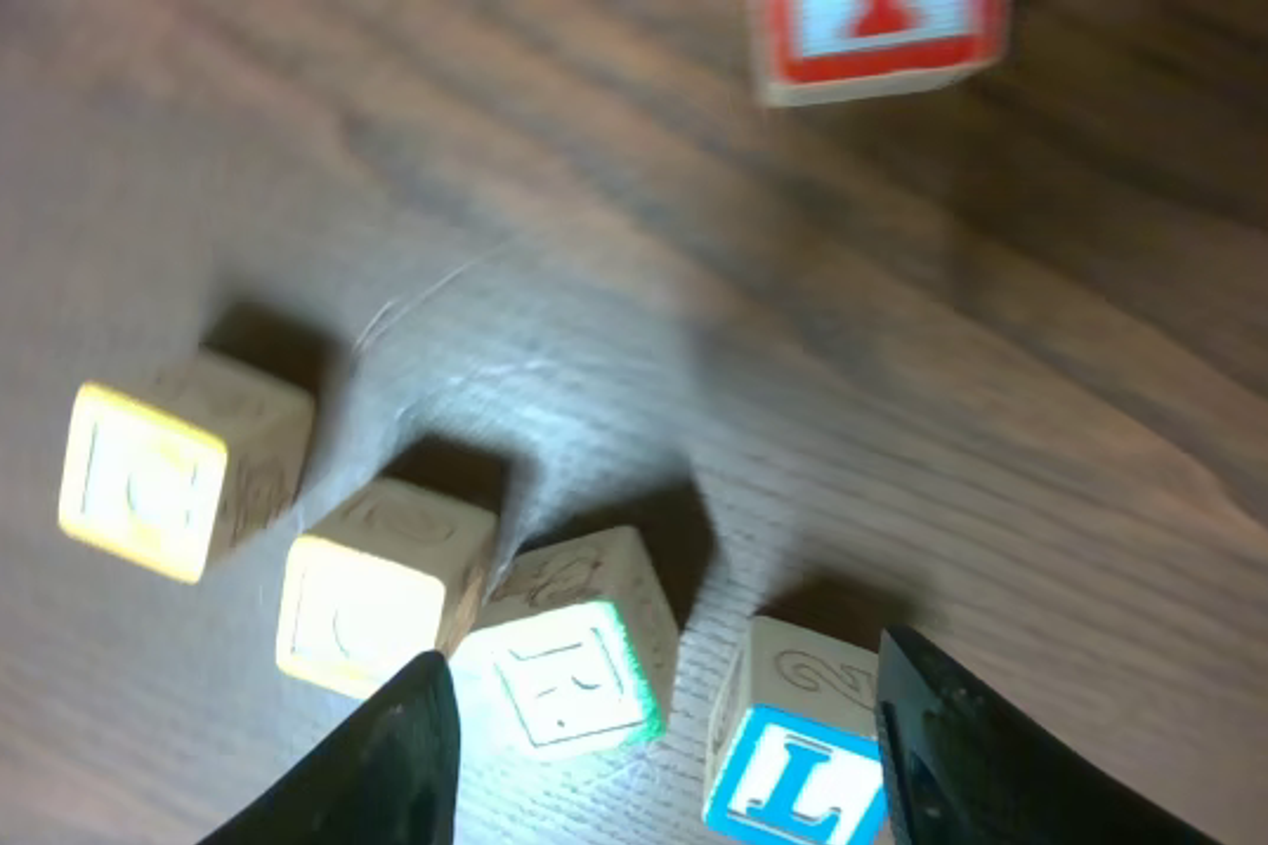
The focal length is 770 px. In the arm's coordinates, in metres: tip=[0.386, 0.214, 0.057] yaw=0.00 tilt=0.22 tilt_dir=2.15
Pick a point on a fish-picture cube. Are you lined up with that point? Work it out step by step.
Fish-picture cube: pixel (574, 636)
Spot straight below the gripper: (683, 515)
Gap right in the picture ≈ -0.017 m
Gap up in the picture ≈ -0.013 m
Picture right, in the arm's axes = (cos(yaw), sin(yaw)) = (cos(0.00), sin(0.00)) = (1.000, 0.000)
Picture up, in the arm's axes = (-sin(yaw), cos(yaw)) = (0.000, 1.000)
Move = gap right * picture right + gap up * picture up = -0.017 * (1.000, 0.000) + (-0.013) * (0.000, 1.000) = (-0.017, -0.013) m
Goal = tip + move = (0.386, 0.214) + (-0.017, -0.013) = (0.369, 0.201) m
Distance to move = sqrt((-0.017)^2 + (-0.013)^2) = 0.021 m
Lined up (within 0.02 m)? 0.021 >= 0.02, so no
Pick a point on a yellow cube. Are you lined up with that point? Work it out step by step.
Yellow cube: pixel (187, 440)
Spot straight below the gripper: (683, 515)
Gap right in the picture ≈ -0.085 m
Gap up in the picture ≈ 0.020 m
Picture right, in the arm's axes = (cos(yaw), sin(yaw)) = (cos(0.00), sin(0.00)) = (1.000, 0.000)
Picture up, in the arm's axes = (-sin(yaw), cos(yaw)) = (0.000, 1.000)
Move = gap right * picture right + gap up * picture up = -0.085 * (1.000, 0.000) + 0.020 * (0.000, 1.000) = (-0.085, 0.020) m
Goal = tip + move = (0.386, 0.214) + (-0.085, 0.020) = (0.301, 0.234) m
Distance to move = sqrt((-0.085)^2 + 0.020^2) = 0.087 m
Lined up (within 0.02 m)? 0.087 >= 0.02, so no
